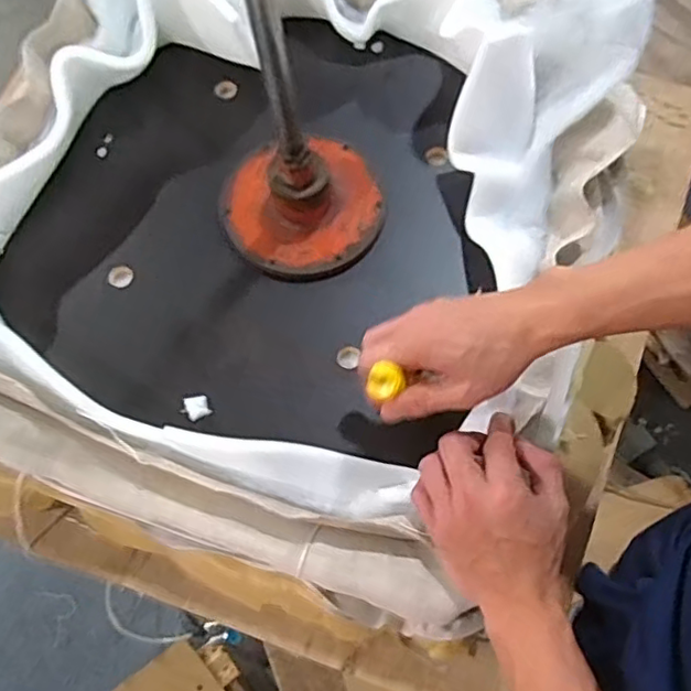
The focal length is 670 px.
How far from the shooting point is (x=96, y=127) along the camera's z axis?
0.691 metres

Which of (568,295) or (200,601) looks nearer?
(568,295)

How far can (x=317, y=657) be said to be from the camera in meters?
0.521

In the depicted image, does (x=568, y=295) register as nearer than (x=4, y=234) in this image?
Yes

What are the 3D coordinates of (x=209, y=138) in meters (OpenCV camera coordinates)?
(-0.128, -0.193, 0.700)

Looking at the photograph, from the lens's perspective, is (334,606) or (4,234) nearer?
(334,606)

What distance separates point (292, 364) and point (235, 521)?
0.160m

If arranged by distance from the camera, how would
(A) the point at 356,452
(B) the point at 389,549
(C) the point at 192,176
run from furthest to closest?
(C) the point at 192,176
(A) the point at 356,452
(B) the point at 389,549

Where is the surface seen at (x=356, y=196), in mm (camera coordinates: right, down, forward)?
(14, -129, 634)

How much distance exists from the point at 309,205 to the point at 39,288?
9.79 inches

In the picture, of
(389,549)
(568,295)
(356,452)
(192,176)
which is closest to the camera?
(568,295)

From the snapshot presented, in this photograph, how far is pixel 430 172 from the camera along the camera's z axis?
0.655 m

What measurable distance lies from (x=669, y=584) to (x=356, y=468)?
9.24 inches

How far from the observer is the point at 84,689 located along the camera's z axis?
1.439m

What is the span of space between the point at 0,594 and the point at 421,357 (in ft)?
4.869

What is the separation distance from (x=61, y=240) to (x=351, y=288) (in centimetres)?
26.8

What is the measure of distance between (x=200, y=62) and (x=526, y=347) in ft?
1.578

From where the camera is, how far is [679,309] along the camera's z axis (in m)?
0.378

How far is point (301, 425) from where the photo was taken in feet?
1.847

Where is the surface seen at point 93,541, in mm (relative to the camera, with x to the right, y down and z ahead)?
(-217, 175, 578)

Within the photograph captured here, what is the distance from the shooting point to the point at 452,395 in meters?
0.434

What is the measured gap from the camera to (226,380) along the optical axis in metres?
0.593

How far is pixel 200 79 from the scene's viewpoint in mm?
719
